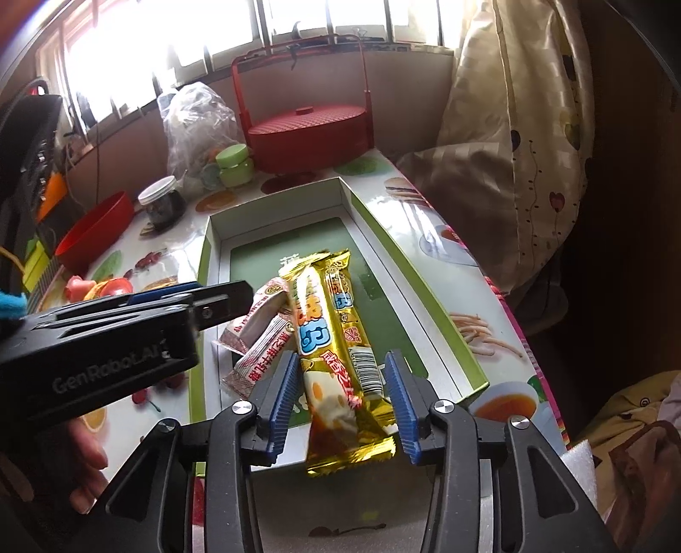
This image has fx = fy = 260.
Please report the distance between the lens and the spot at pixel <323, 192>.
269 mm
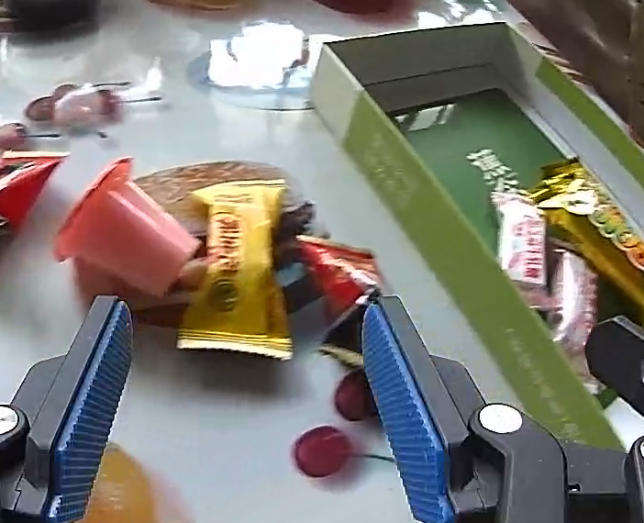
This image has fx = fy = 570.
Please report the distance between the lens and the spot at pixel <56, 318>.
193 mm
